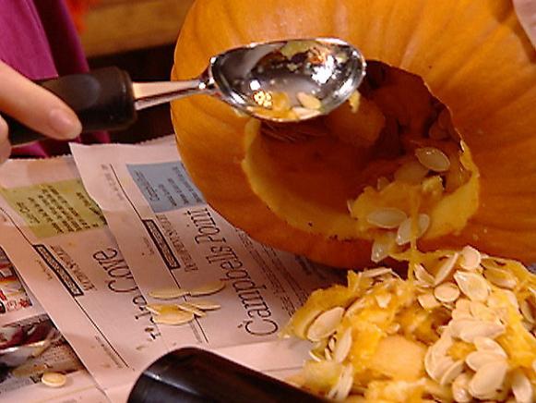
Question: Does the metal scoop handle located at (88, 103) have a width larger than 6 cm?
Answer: No.

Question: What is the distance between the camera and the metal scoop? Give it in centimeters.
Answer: The metal scoop sits about 69.0 cm away.

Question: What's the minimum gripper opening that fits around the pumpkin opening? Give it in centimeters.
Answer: 11.6 cm wide.

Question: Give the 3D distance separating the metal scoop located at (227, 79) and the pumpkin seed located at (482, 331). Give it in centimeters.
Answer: Around 16.4 cm.

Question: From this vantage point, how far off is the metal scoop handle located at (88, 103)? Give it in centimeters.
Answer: Estimated at 64.5 cm.

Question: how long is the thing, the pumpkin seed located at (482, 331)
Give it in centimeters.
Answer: Approximately 2.1 cm.

